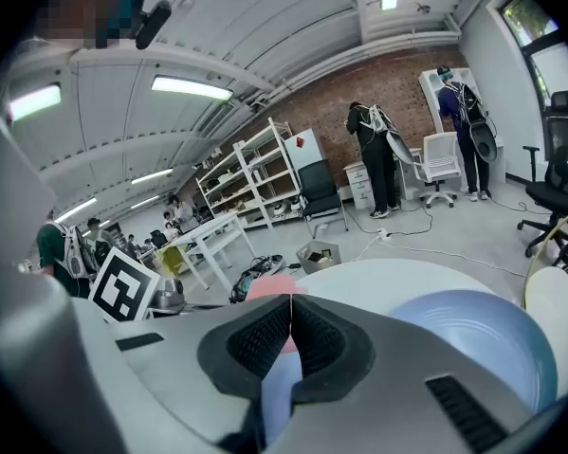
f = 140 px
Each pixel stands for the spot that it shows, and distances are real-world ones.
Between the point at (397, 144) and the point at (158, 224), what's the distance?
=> About 7.19 m
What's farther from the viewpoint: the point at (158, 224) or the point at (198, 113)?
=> The point at (158, 224)
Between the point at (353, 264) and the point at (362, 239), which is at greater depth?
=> The point at (362, 239)
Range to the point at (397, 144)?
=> About 1.21 m
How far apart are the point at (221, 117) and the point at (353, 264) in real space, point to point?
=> About 3.46 m
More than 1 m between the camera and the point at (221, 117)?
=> Yes
